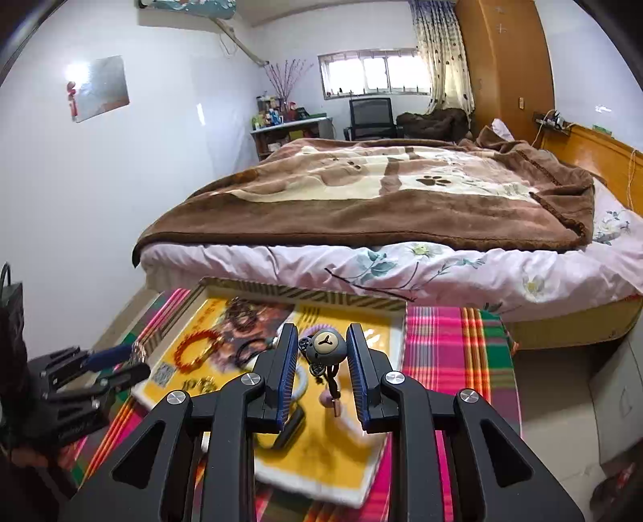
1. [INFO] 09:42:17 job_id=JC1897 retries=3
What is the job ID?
JC1897
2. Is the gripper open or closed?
The gripper is open.
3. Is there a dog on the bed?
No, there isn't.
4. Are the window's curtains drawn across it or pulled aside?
The curtain is pulled to the side of the window.
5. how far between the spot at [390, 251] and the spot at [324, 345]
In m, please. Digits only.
0.433
